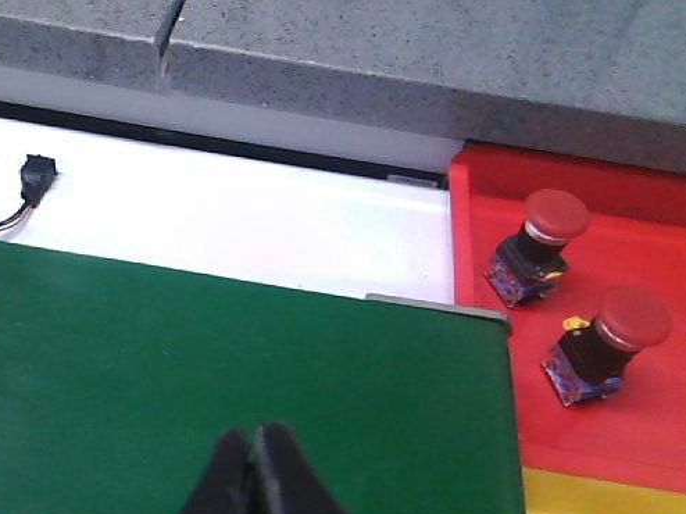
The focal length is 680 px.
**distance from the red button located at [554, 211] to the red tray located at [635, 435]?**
About 138 millimetres.

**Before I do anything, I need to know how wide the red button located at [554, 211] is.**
roughly 36 millimetres

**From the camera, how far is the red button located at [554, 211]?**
Looks like 403 millimetres.

